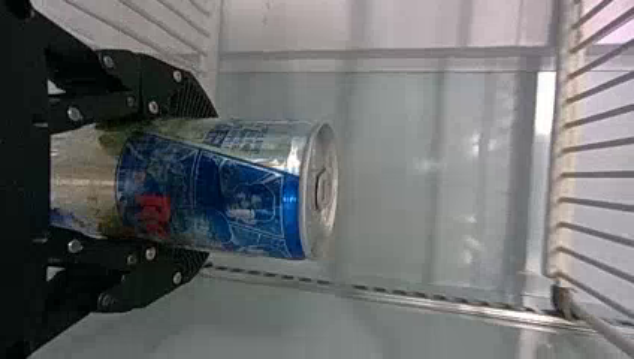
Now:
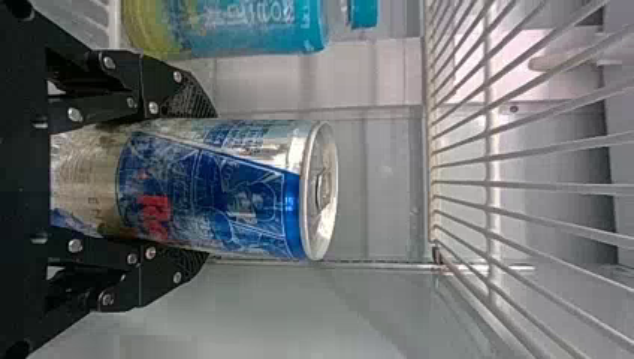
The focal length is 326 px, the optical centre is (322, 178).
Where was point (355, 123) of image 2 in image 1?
[430, 75]
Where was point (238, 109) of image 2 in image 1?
[255, 47]
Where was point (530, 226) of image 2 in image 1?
out of view
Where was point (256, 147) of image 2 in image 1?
moved
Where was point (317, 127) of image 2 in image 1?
moved
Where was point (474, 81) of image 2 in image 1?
out of view
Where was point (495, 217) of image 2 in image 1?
out of view
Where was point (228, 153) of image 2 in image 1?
moved
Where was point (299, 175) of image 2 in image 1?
moved
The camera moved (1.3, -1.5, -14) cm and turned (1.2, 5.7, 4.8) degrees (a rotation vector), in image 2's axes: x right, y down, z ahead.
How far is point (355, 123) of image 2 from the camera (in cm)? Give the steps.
Match in image 1: (430, 75)
Lens distortion: small
Corrected for the turn = (430, 75) rotated by (-1.2, -5.7, -4.8) degrees = (386, 78)
Disparity in y = 78 - 123 = -45 px
Pixels from centre = 78 - 178 = -100 px
Depth = (focal length * move down - pixels from centre * move ahead) / disparity = (326 * (-1.5) - (-100) * (-14)) / (-45) = (-489 - 1400) / (-45) = -1889 / (-45) = 42.0 cm
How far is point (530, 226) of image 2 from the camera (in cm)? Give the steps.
Match in image 1: out of view, so can't triangulate
Depth ≈ 39.1 cm
